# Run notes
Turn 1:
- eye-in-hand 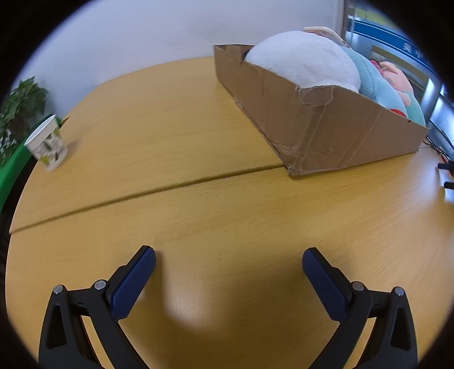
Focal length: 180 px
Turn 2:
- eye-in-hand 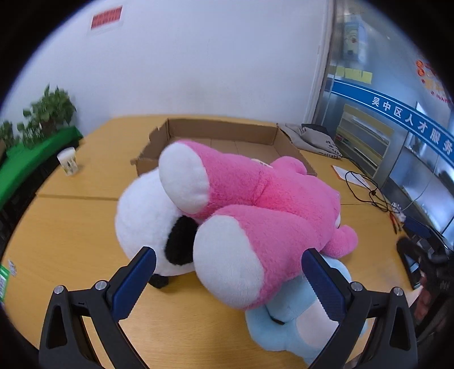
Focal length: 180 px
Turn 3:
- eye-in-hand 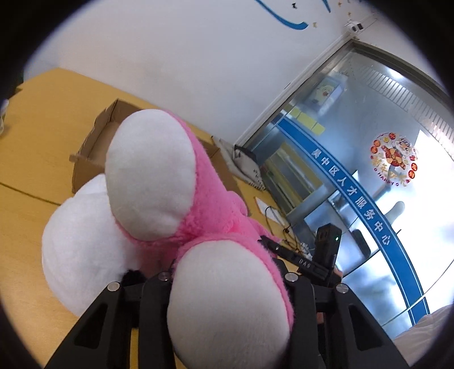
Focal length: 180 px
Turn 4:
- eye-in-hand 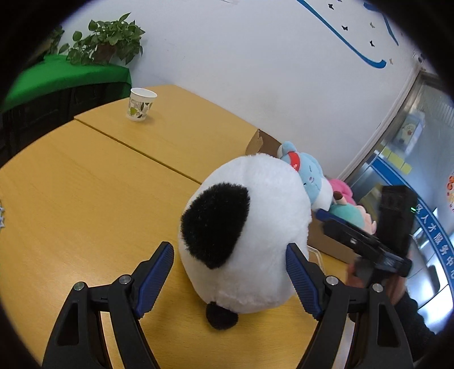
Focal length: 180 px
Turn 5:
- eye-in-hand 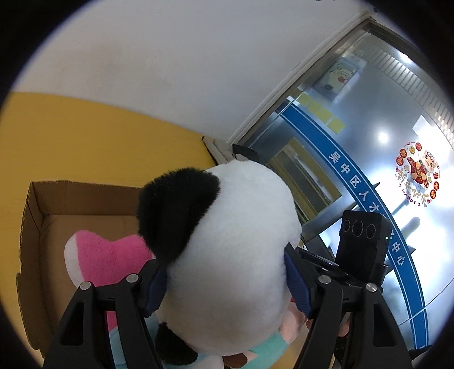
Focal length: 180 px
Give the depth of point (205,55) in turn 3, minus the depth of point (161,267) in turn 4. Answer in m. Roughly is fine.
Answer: 0.56 m
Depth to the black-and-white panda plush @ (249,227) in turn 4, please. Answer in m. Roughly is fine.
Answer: 0.12 m
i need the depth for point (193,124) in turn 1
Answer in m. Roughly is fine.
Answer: 0.20 m
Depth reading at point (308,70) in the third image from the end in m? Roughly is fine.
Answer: 0.86 m
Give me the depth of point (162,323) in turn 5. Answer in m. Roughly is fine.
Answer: 0.10 m
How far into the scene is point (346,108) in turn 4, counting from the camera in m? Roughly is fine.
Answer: 0.78 m
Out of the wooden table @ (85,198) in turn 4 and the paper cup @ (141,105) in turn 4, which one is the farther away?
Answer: The paper cup
